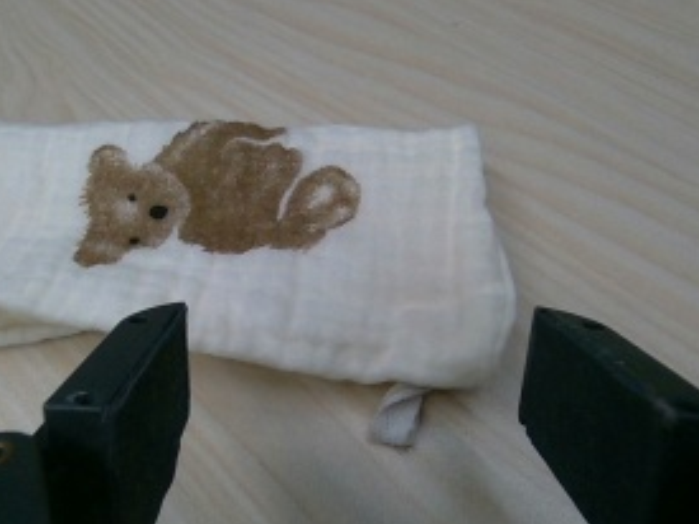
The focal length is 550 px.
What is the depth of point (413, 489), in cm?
12.2
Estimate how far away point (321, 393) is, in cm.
13.5
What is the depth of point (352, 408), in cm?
13.3
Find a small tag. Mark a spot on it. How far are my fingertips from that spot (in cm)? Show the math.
Where the fingertips would meet: at (345, 332), depth: about 11.2 cm
Small tag: at (395, 415), depth: about 13.0 cm
Ahead = object depth - fingertip depth = 13.0 - 11.2 = 1.8 cm
Right of the fingertips: about 1.3 cm
Down from the fingertips: about 2.1 cm
Straight-line distance = sqrt(ahead^2 + right^2 + down^2) = sqrt(1.8^2 + 1.3^2 + 2.1^2) = 3.1 cm
